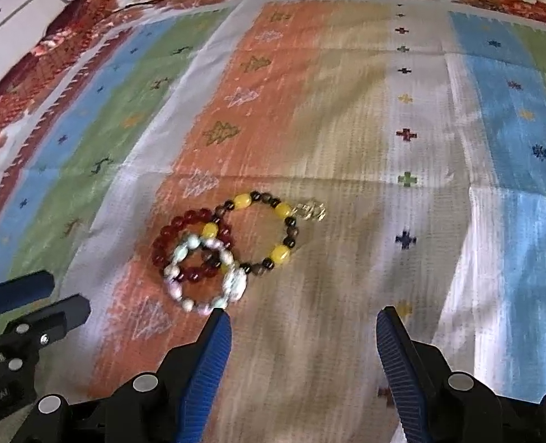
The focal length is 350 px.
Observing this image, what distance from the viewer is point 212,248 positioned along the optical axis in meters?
0.264

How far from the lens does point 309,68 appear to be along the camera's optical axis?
15.57 inches

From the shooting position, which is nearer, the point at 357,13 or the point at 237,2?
the point at 357,13

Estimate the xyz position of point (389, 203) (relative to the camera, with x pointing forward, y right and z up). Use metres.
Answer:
(0.268, 0.094, 0.015)

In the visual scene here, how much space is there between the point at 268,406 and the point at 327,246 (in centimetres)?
12.7

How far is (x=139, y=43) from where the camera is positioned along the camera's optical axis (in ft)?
1.838

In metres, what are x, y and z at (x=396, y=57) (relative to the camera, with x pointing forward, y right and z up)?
(0.381, 0.151, 0.211)

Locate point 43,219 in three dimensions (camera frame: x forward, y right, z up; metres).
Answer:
(0.351, -0.280, 0.006)

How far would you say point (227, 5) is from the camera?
1.865 feet

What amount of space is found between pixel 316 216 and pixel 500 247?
0.153 metres

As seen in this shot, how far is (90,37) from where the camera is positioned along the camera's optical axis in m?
0.661

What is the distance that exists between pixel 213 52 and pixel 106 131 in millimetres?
193

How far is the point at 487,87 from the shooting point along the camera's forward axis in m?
0.324

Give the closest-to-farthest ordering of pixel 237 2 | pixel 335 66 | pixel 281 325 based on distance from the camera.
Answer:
pixel 281 325 → pixel 335 66 → pixel 237 2

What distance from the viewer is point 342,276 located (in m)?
0.246

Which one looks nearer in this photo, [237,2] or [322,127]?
[322,127]

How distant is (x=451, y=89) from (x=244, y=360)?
13.68 inches

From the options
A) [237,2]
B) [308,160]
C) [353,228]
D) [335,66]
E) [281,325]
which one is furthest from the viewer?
[237,2]

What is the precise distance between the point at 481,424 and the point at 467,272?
0.194 meters

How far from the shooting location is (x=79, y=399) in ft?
0.745

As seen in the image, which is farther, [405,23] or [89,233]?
[405,23]

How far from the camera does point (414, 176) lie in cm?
27.6

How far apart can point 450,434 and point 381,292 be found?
17.9cm
